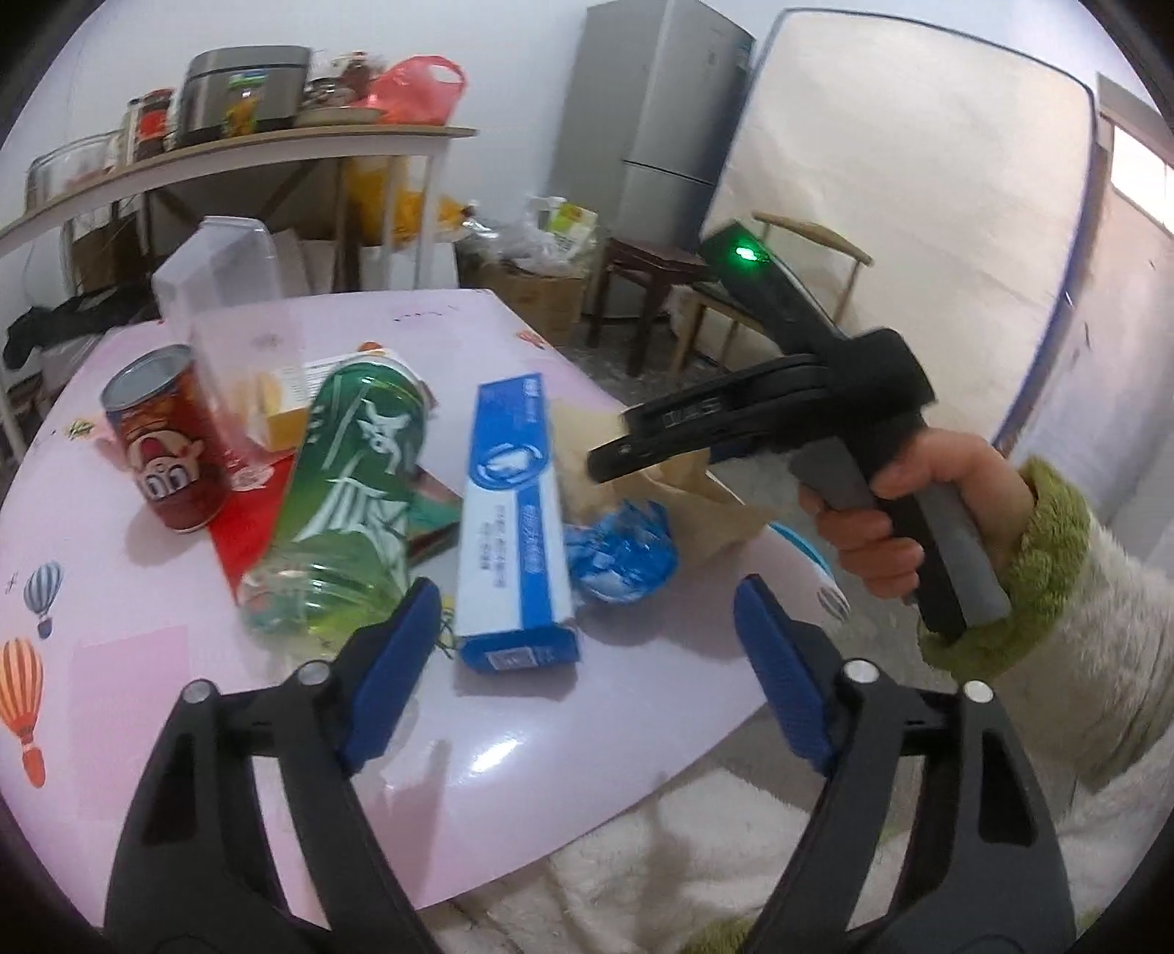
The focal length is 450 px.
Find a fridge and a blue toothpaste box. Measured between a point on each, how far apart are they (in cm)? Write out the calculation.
Fridge: at (660, 132), depth ≈ 148.6 cm
Blue toothpaste box: at (511, 514), depth ≈ 20.4 cm
Offset across the image ≈ 146.0 cm
Depth offset = 148.6 − 20.4 = 128.2 cm
Straight-line distance = √(offset across the image² + depth offset²) = √(146.0² + 128.2²) = 194.3 cm
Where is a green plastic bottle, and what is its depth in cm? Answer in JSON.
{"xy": [352, 499], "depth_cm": 15.6}
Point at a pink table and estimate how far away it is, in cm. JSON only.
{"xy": [500, 749], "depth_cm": 15.1}
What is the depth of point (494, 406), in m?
0.282
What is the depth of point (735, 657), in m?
0.206
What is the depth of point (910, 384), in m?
0.134
